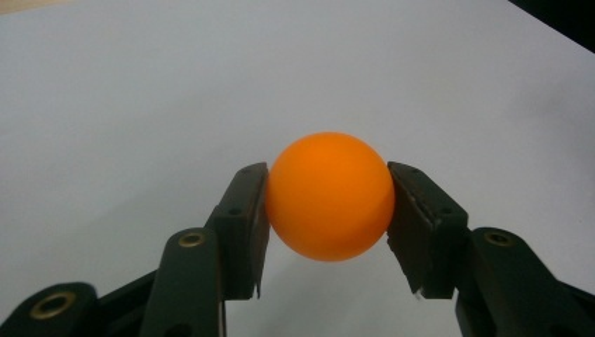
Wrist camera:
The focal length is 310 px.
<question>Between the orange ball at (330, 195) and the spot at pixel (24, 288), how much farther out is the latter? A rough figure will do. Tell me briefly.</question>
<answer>It's 7 centimetres farther away.</answer>
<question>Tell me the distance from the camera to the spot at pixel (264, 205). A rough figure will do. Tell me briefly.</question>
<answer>9 centimetres from the camera.</answer>
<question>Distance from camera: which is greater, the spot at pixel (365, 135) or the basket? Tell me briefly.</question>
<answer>This photo doesn't show any basket.</answer>
